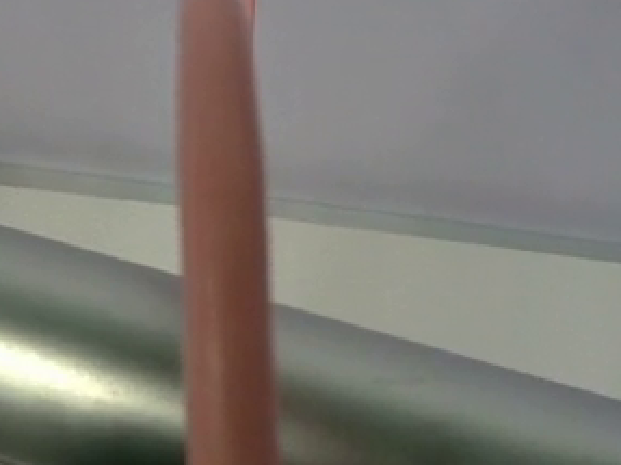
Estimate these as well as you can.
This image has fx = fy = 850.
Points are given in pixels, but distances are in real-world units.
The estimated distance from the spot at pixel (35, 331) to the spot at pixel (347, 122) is 0.515 meters.
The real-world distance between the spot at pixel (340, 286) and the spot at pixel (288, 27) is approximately 0.206 meters.
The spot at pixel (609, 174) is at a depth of 0.620 meters.
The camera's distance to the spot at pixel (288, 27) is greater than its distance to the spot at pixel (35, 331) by 0.431 meters.
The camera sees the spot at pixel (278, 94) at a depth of 0.587 meters.
